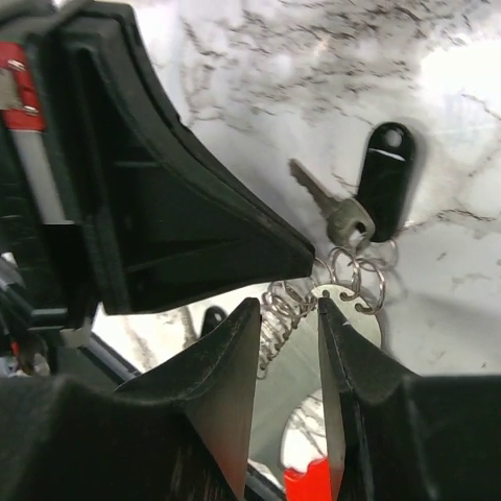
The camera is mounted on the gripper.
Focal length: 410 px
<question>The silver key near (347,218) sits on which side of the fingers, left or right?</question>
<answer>right</answer>
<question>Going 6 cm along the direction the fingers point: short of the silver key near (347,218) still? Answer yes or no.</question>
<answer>no</answer>
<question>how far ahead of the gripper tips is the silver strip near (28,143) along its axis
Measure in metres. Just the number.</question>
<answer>0.006</answer>
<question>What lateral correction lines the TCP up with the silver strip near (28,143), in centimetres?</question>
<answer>left 6.3</answer>
